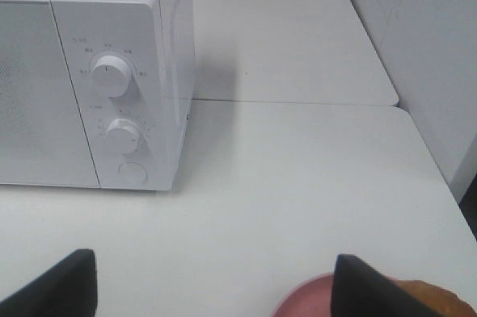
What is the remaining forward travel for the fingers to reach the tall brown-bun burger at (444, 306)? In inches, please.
5.7 in
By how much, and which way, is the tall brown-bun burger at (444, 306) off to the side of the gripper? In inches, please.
6.8 in to the right
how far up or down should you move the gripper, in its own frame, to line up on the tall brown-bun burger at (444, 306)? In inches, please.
5.1 in down
